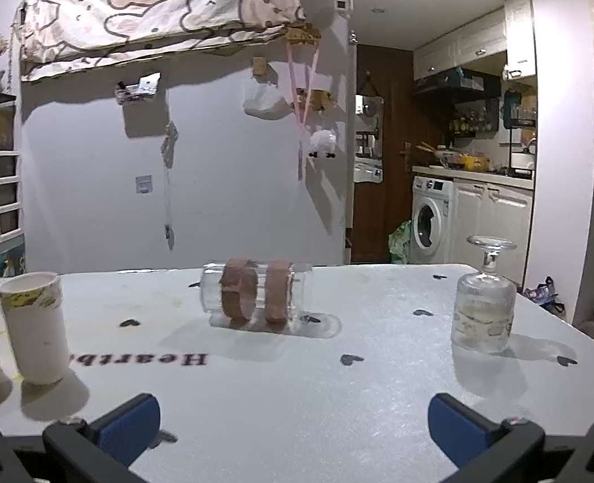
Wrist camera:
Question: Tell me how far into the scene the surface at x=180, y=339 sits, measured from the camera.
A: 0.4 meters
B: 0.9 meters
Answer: A

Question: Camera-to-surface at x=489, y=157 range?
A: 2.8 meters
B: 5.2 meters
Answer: A

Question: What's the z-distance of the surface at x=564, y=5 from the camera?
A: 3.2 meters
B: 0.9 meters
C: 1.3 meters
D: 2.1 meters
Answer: C

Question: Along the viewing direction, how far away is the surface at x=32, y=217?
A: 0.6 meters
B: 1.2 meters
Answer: B

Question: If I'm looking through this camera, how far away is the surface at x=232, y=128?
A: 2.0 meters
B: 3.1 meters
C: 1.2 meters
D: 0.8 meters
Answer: C

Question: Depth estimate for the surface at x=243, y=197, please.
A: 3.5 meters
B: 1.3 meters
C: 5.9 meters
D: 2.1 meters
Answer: B

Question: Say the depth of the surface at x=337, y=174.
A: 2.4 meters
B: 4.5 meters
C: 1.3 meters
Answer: C

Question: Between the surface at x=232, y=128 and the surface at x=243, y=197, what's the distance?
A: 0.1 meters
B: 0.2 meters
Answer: B

